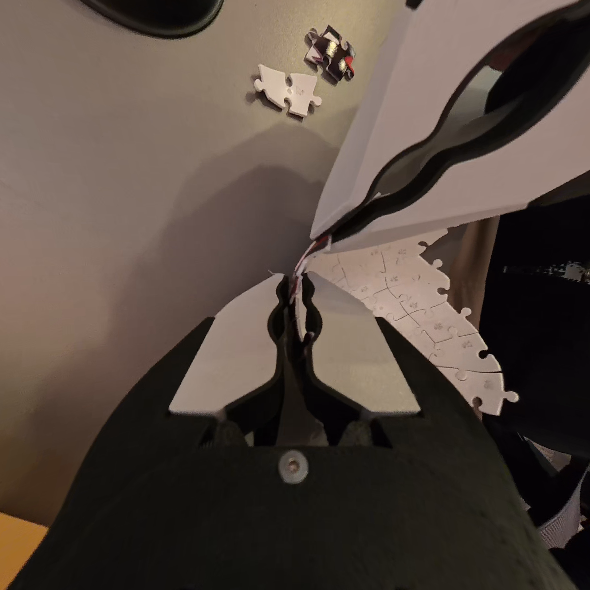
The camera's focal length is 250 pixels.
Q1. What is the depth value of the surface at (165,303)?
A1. Around 13.5 cm.

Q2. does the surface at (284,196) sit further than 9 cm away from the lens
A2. Yes.

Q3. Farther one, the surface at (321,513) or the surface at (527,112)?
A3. The surface at (527,112).

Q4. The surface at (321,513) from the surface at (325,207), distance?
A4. Around 8.4 cm.

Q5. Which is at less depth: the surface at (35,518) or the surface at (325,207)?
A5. The surface at (325,207).

